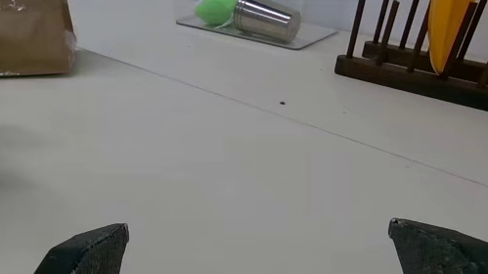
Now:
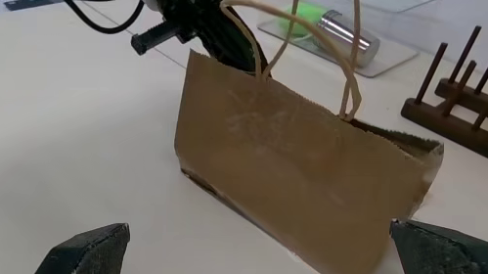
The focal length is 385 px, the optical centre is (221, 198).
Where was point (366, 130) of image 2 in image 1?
moved
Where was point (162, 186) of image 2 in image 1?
[81, 150]
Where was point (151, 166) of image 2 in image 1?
[65, 134]
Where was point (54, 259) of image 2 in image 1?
on the gripper
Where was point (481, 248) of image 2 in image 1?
on the gripper
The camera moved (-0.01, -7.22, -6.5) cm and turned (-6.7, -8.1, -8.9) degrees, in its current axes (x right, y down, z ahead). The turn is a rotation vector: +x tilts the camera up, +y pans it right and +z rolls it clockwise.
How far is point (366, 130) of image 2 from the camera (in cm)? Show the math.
Same point in image 1: it moved, so can't triangulate
Estimated depth ~ 24.5 cm
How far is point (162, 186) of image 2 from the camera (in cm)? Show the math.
Same point in image 1: (81, 150)
Lens distortion: small
Corrected for the turn = (81, 150) rotated by (6.7, 8.1, 8.9) degrees = (150, 89)
Parallax in y = 89 - 186 = -97 px
Pixels from centre = 89 - 198 = -109 px
Depth = (focal length * move down - pixels from centre * move ahead) / parallax = (385 * (-7.22) - (-109) * (-6.5)) / (-97) = (-2779.7 - 708.5) / (-97) = -3488.2 / (-97) = 36.0 cm
